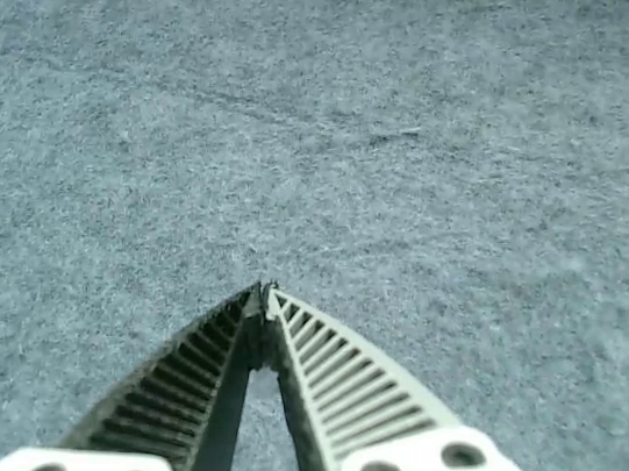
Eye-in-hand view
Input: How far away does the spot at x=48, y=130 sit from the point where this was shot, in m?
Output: Roughly 0.240 metres from the viewpoint.
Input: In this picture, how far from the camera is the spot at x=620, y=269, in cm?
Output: 19.1 centimetres.
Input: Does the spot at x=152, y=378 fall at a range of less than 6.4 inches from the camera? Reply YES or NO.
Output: YES
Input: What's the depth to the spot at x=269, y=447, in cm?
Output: About 17.7 centimetres.
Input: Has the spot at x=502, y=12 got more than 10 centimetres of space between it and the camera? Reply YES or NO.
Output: YES
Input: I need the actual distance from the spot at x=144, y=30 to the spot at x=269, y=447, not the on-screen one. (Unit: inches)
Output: I'd say 8.1 inches.
